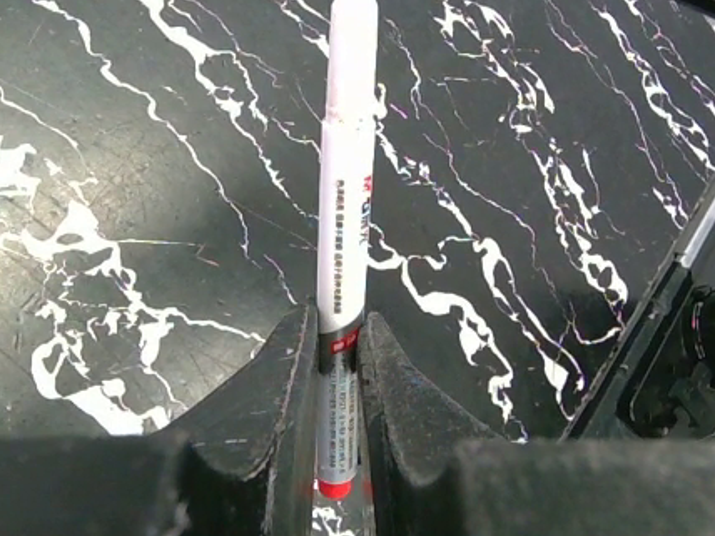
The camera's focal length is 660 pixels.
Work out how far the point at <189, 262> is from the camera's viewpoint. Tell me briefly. Maybe 271 millimetres.
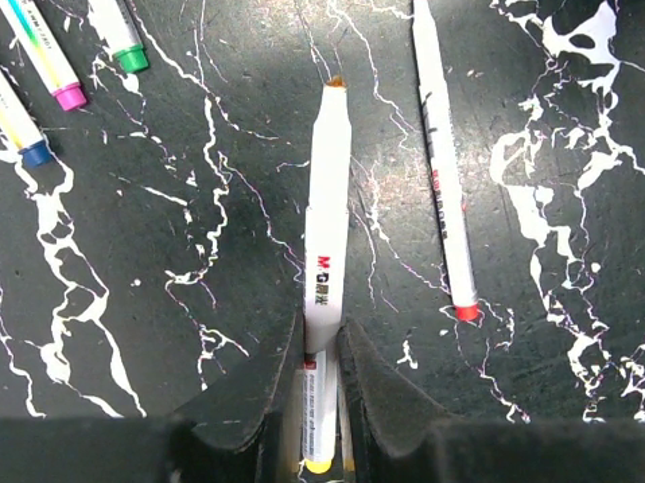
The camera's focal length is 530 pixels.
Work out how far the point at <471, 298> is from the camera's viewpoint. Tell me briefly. Maybe 222 millimetres.
